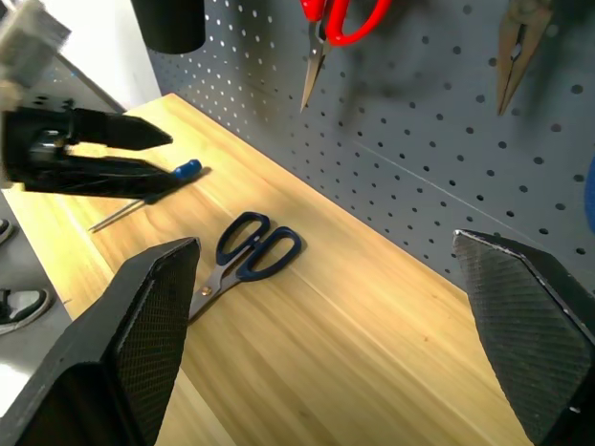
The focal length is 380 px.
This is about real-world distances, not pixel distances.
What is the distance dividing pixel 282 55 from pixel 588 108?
0.901 ft

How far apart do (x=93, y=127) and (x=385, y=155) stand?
9.71 inches

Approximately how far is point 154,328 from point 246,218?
0.378m

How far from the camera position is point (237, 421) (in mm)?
308

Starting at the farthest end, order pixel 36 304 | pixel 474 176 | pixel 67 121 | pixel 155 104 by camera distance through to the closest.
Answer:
pixel 36 304
pixel 155 104
pixel 474 176
pixel 67 121

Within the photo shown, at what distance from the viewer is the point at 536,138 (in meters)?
0.244

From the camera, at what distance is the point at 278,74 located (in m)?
0.412

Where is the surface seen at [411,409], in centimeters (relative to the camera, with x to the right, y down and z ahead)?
(9.3, 15.2, 30.5)

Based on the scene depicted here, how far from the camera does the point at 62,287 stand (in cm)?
40.0

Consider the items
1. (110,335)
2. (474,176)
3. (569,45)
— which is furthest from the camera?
(474,176)

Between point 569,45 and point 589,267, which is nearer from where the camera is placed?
point 569,45

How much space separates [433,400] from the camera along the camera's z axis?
0.308m

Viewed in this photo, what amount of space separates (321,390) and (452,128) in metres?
0.238

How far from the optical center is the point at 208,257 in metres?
0.420

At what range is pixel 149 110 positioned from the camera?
0.639 meters

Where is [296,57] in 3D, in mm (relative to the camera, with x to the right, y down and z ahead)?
(-1, -165, 374)

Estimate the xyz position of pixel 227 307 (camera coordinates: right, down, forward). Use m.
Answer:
(-0.070, 0.084, 0.379)

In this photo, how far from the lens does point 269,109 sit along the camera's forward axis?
1.529 feet

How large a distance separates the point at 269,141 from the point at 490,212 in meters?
0.299

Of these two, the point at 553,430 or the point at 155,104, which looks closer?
the point at 553,430

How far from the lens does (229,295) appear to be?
387 millimetres

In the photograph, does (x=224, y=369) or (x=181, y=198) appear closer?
(x=224, y=369)

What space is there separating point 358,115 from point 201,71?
305 millimetres
